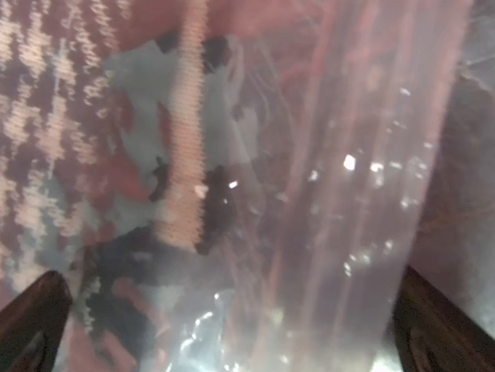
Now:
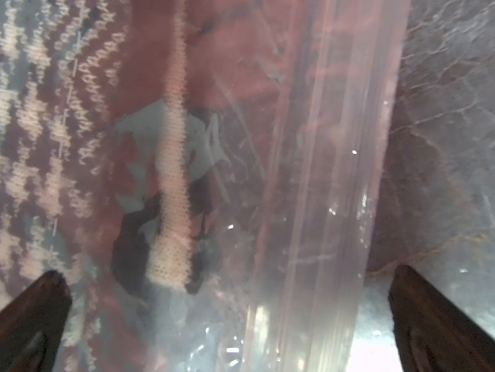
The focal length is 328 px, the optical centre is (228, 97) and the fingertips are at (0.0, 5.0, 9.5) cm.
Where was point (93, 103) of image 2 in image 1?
[102, 37]
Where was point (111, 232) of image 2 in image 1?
[115, 179]
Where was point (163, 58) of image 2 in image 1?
out of view
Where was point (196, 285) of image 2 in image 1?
[207, 246]
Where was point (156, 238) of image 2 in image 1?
[164, 191]
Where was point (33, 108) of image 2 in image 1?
[37, 42]
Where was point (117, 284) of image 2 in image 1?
[119, 238]
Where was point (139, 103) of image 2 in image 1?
[153, 35]
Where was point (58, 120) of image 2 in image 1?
[63, 55]
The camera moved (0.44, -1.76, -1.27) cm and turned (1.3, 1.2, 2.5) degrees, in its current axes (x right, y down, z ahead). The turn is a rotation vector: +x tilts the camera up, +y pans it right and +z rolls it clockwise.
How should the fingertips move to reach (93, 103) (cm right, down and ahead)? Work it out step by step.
Match in image 1: (102, 37)
Lens distortion: small
With the camera's turn undone = (102, 37) rotated by (-1.3, -1.2, -2.5) degrees = (92, 50)
Disparity in y = 50 - 103 = -53 px
Pixels from centre = 50 - 97 = -47 px
Depth = (focal length * move down - pixels from centre * move ahead) / disparity = (328 * (-1.76) - (-47) * (-1.27)) / (-53) = (-577.28 - 59.69) / (-53) = -636.97 / (-53) = 12.0 cm
Right of the camera = (x - centre x) * depth / focal length = (93 - 228) * 12.0 / 328 = -4.9 cm
Down from the camera = (y - centre y) * depth / focal length = (103 - 97) * 12.0 / 328 = 0.2 cm
Offset = (right, down, depth) - fingertips = (-4.9, 0.2, 12.0) - (0.0, 5.0, 9.5) = (-4.9, -4.8, 2.5) cm
Between the fingers? no
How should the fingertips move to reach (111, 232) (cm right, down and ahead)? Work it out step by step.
Match in image 1: (115, 179)
Lens distortion: small, but non-square pixels can throw off triangulation
Depth ~ 12.7 cm
Right of the camera ~ -4.5 cm
Down from the camera ~ 4.9 cm
Offset = (right, down, depth) - fingertips = (-4.5, 4.9, 12.7) - (0.0, 5.0, 9.5) = (-4.5, -0.1, 3.2) cm
Between the fingers? no
